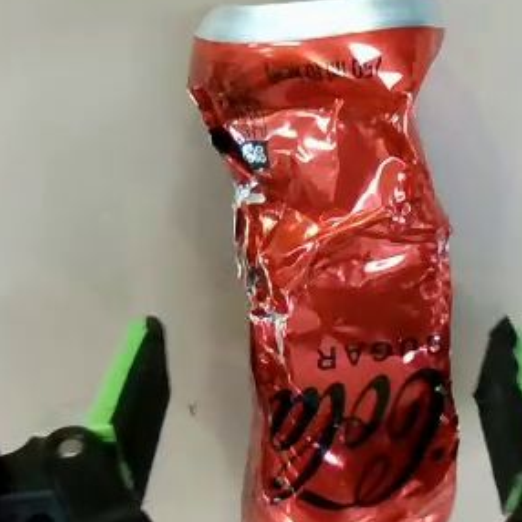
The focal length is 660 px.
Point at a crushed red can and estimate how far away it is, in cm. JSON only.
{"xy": [303, 88], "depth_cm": 11.8}
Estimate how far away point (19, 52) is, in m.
0.16
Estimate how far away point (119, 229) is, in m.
0.17
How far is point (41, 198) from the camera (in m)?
0.17
